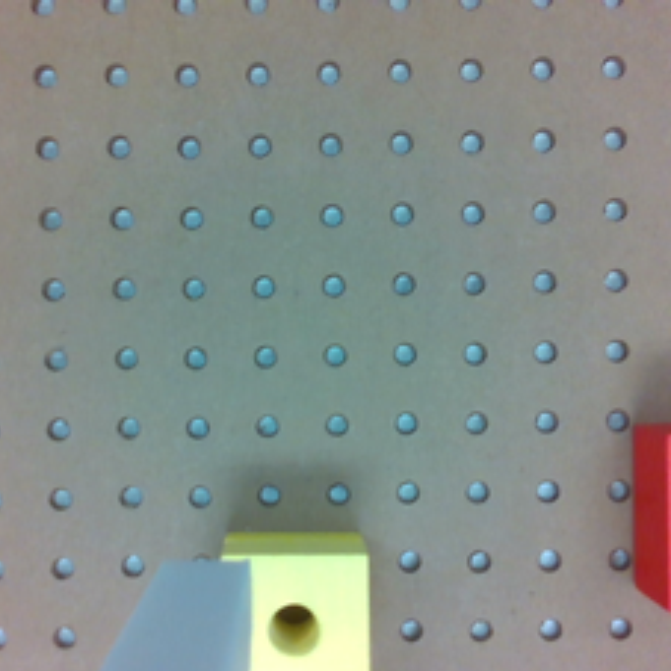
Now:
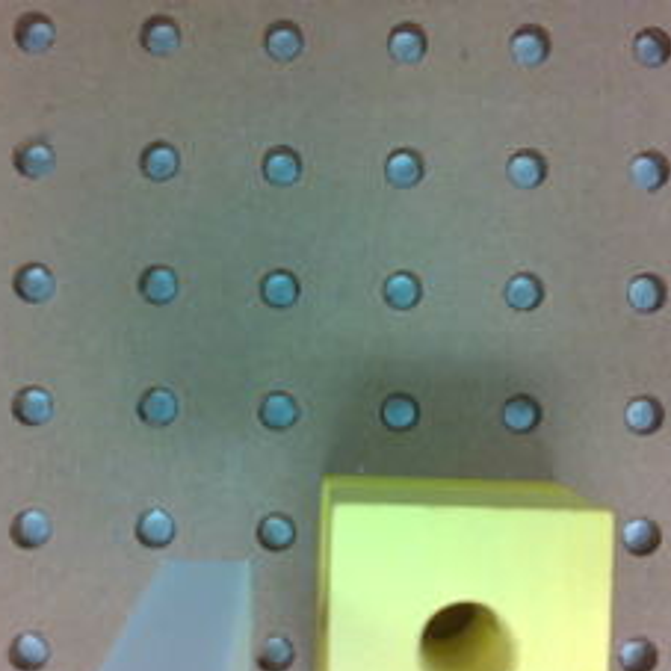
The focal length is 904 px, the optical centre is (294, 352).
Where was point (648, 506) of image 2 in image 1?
[413, 544]
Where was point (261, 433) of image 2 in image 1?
[191, 510]
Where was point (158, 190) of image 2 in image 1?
[127, 375]
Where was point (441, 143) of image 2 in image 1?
[286, 343]
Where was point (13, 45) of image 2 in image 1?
[43, 299]
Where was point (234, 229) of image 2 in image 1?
[171, 395]
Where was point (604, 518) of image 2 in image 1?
[363, 558]
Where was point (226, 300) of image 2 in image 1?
[167, 435]
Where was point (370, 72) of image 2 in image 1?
[245, 304]
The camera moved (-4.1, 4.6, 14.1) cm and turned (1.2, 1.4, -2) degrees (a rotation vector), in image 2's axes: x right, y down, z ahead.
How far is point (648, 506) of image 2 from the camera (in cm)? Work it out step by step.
Same point in image 1: (413, 544)
Lens distortion: small
With the camera's turn undone = (413, 544) rotated by (-1.2, -1.4, 2) degrees = (384, 567)
Disparity in x = 384 − 648 = -264 px
Pixels from centre = 384 − 294 = 90 px
Depth = (focal length × move right − pixels from centre × move ahead) / disparity = (904 × (-4.1) − 90 × 14.1) / (-264) = (-3706.4 − 1269) / (-264) = -4975.4 / (-264) = 18.8 cm
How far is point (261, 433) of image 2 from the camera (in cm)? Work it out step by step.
Same point in image 1: (191, 510)
Lens distortion: small
With the camera's turn undone = (191, 510) rotated by (-1.2, -1.4, 2) degrees = (162, 526)
Disparity in x = 162 − 261 = -99 px
Pixels from centre = 162 − 294 = -132 px
Depth = (focal length × move right − pixels from centre × move ahead) / disparity = (904 × (-4.1) − (-132) × 14.1) / (-99) = (-3706.4 − (-1861.2)) / (-99) = -1845.2 / (-99) = 18.6 cm
